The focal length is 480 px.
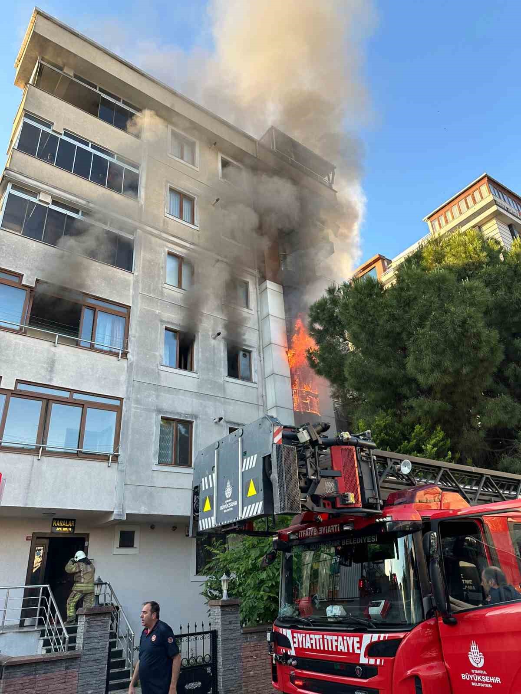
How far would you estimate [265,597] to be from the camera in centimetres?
848

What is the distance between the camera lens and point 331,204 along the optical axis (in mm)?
21031

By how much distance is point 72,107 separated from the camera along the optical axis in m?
15.5

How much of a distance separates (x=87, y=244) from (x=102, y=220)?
3.84ft

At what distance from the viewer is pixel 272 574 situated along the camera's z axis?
8484 mm

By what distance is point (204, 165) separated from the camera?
18.5 m

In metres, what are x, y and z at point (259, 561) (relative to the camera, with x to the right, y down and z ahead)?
(-0.02, 3.97, 8.91)

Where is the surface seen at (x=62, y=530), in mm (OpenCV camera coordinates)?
(-4831, 4471, 11773)

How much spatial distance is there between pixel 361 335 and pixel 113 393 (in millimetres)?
6669

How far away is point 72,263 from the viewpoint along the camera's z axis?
13406 mm

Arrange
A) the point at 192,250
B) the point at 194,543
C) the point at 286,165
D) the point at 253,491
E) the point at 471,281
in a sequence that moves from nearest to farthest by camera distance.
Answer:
the point at 253,491
the point at 471,281
the point at 194,543
the point at 192,250
the point at 286,165

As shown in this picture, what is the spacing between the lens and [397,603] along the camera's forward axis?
173 inches

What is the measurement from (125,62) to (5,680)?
18.3 m

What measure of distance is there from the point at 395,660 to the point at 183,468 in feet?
32.0

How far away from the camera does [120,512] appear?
37.7ft

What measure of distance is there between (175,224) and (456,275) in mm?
9280

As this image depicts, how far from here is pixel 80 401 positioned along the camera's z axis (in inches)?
477

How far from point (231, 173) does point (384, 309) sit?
402 inches

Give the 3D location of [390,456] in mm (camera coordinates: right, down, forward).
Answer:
(1540, 1294, 5703)

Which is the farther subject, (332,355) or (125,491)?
(332,355)

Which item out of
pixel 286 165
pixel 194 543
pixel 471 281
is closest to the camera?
pixel 471 281

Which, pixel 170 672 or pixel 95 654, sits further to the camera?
pixel 95 654

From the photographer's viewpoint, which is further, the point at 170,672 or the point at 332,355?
the point at 332,355
